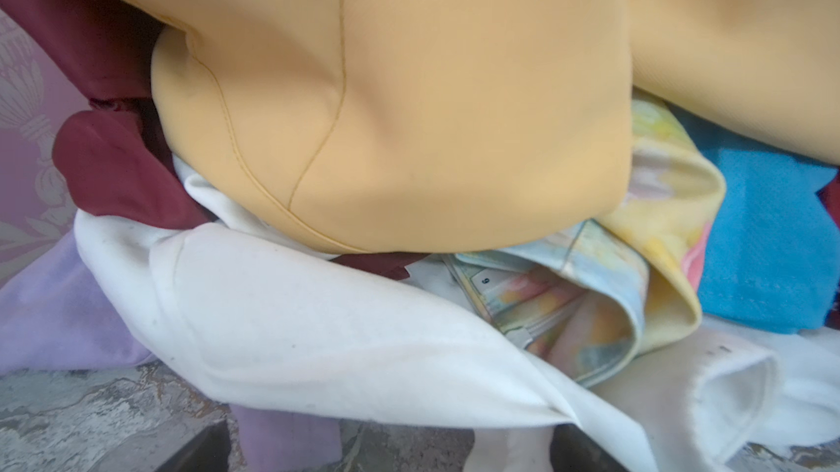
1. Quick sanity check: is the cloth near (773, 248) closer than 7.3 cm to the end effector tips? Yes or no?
no
